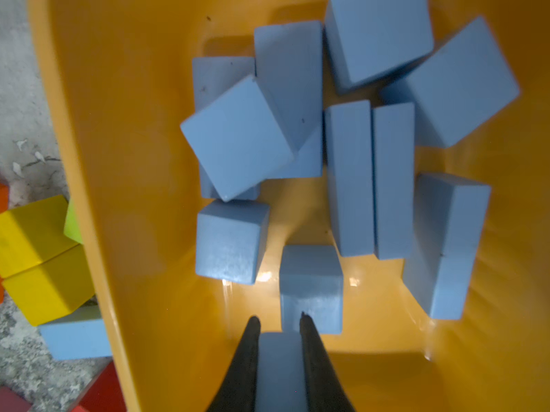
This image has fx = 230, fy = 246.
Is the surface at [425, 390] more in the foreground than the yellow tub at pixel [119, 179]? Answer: Nope.
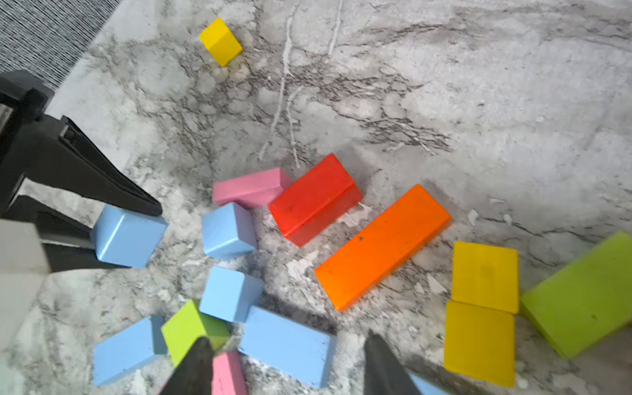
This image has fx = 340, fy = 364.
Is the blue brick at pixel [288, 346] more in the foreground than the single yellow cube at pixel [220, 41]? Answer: Yep.
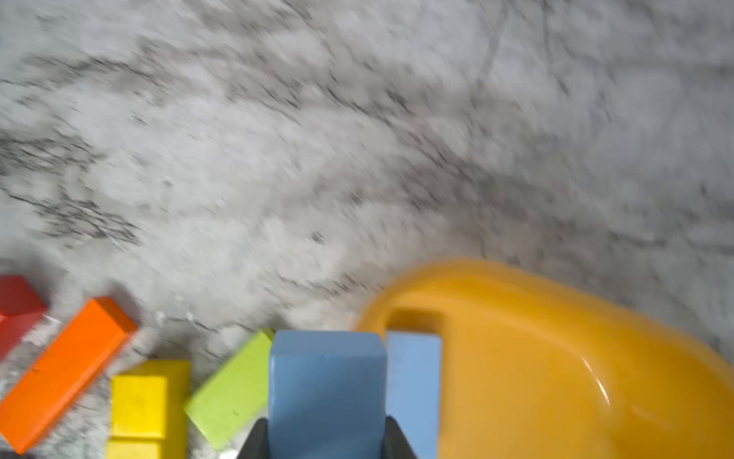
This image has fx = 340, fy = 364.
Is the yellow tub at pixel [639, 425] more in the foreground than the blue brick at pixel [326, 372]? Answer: Nope.
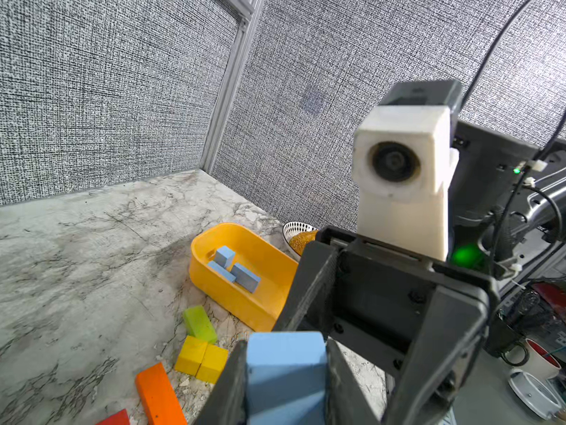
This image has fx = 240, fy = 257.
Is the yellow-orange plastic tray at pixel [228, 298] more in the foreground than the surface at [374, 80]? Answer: Yep.
